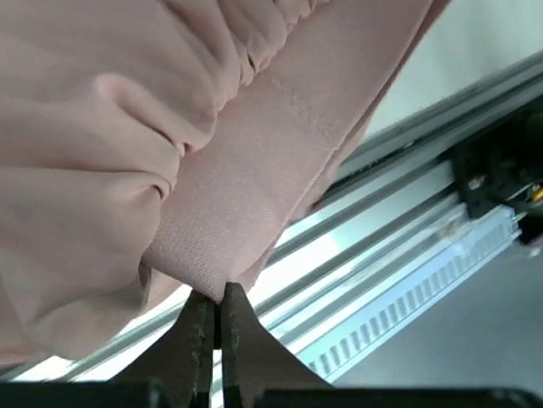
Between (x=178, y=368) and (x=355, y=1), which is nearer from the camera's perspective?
(x=178, y=368)

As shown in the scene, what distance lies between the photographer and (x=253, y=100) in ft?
0.607

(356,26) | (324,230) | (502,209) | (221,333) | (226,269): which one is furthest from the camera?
(502,209)

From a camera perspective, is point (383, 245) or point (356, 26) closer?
point (356, 26)

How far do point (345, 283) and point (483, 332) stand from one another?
189mm

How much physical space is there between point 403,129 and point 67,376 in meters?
0.323

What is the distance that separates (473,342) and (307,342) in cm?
20.4

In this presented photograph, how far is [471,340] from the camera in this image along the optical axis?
19.30 inches

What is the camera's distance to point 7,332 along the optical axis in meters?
0.233

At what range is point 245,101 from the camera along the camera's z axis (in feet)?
0.603

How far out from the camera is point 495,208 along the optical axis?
0.506 m

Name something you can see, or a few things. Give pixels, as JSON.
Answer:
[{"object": "skirt", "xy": [66, 140]}]

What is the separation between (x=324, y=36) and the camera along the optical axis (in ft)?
0.646

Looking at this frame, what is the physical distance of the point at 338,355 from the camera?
0.393 meters

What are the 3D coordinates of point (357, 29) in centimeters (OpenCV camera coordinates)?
(3.2, -6.6, 19.9)

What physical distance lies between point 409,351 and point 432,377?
42 mm

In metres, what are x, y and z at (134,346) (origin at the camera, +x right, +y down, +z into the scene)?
(-0.083, 0.086, 0.295)

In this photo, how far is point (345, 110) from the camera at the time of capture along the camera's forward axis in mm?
197
